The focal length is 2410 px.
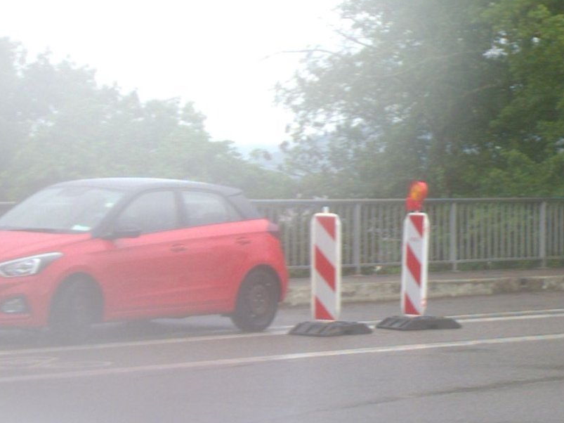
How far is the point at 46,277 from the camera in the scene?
21217 mm

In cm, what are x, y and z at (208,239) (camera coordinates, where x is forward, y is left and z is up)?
(2276, 69, -26)

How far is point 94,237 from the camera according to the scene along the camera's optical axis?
21812 millimetres

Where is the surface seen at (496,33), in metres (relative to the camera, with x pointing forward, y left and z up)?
(39.71, -3.55, 2.92)

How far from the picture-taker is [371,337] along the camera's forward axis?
902 inches

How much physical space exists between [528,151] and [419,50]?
261cm

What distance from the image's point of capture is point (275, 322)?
23.3 m

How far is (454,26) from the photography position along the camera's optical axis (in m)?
40.2

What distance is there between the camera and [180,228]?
23.2 meters

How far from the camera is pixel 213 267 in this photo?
22.7 metres

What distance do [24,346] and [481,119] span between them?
2109 centimetres

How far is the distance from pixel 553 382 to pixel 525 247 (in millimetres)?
17582

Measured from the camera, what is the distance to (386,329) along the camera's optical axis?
78.3ft

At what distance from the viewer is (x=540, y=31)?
3519cm

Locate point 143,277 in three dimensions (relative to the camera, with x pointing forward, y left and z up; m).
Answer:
(22.00, 1.26, -0.61)

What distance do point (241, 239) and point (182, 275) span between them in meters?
0.99
